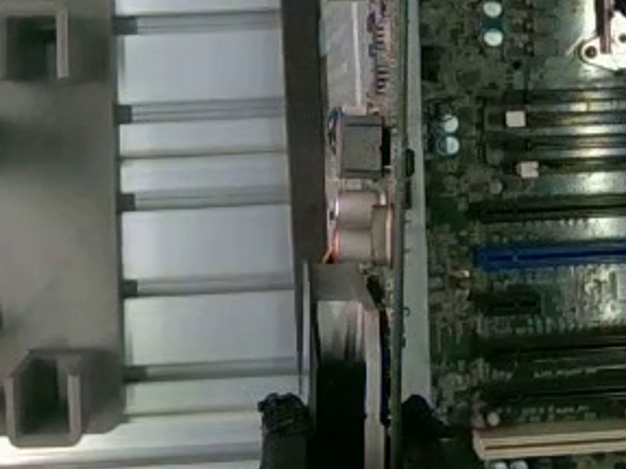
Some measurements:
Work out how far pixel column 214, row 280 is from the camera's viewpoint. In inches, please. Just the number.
15.6
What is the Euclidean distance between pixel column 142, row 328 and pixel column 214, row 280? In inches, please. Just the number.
1.6
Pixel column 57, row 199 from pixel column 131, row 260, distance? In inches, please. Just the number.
1.7
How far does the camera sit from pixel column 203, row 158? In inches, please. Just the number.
15.3
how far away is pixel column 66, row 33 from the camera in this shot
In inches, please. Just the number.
13.3
